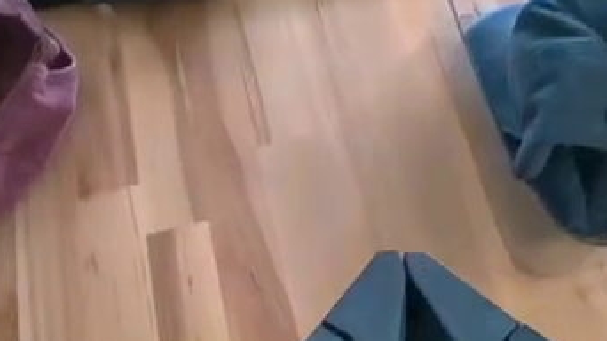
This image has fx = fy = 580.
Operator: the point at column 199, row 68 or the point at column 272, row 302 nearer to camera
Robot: the point at column 272, row 302
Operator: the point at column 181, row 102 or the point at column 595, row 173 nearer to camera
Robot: the point at column 595, row 173
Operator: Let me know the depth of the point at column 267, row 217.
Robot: 411 millimetres
